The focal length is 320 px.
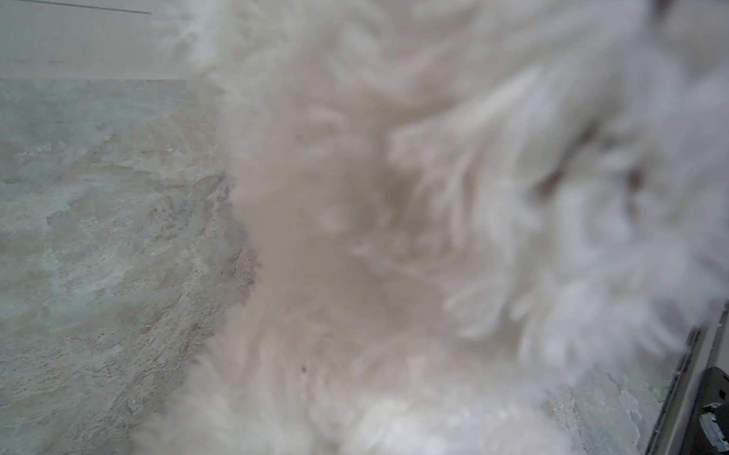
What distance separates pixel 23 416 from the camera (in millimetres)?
186

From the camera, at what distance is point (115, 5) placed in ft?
1.47

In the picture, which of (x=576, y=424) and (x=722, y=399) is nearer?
(x=576, y=424)

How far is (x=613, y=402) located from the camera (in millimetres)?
319

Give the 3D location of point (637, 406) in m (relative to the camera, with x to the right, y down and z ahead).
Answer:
(0.287, 0.176, 0.324)

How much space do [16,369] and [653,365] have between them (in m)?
0.60

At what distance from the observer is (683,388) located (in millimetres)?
352

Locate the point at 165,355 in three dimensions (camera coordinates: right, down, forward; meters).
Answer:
(-0.149, 0.090, 0.233)

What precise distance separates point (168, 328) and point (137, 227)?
0.11 metres

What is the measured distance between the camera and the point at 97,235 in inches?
11.31

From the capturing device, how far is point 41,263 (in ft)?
0.84

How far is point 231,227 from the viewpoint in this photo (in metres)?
0.34

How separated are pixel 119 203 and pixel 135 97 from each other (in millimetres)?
203

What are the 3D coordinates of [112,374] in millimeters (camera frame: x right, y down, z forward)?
(-176, 96, 215)

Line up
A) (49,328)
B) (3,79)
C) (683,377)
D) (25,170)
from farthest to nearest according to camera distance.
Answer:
1. (3,79)
2. (683,377)
3. (25,170)
4. (49,328)

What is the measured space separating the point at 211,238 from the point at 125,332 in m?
0.11

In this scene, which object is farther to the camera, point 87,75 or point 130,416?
point 87,75

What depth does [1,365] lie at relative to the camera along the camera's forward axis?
20.1 cm

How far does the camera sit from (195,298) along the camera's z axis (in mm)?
270

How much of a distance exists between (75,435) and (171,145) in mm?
308

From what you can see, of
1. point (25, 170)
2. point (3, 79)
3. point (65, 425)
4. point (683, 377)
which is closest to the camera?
point (65, 425)

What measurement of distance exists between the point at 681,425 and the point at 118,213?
599 millimetres

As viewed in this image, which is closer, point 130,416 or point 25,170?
point 130,416
